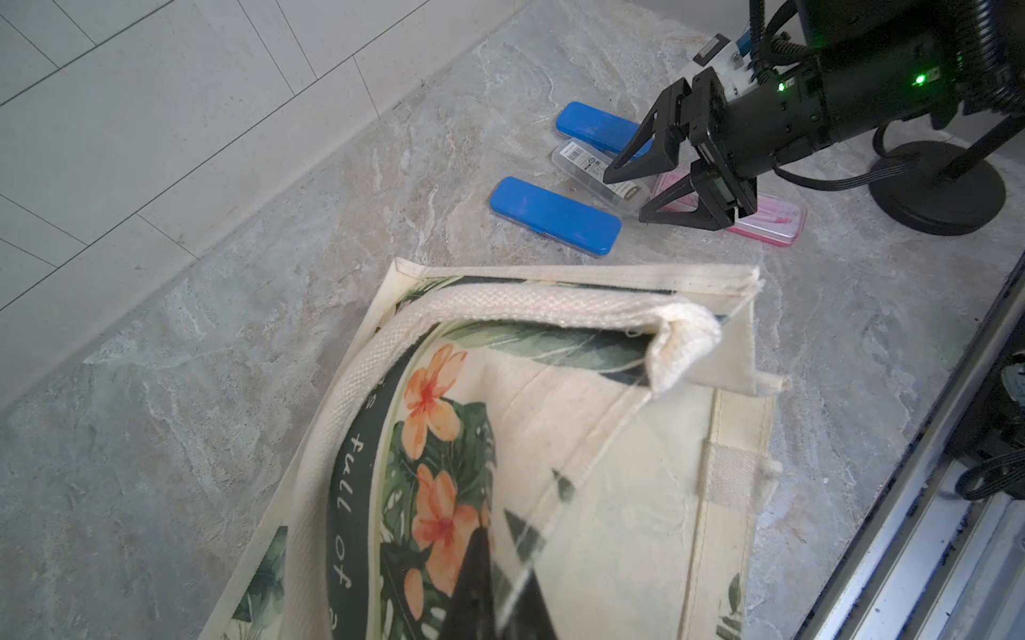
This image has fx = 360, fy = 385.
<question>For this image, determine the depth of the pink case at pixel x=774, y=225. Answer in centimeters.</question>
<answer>40.1 cm.</answer>
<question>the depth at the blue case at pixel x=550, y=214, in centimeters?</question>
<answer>43.1 cm.</answer>
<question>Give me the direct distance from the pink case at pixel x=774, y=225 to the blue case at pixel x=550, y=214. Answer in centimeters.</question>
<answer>25.0 cm.</answer>
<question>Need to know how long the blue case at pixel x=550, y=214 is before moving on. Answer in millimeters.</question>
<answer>159 mm.</answer>
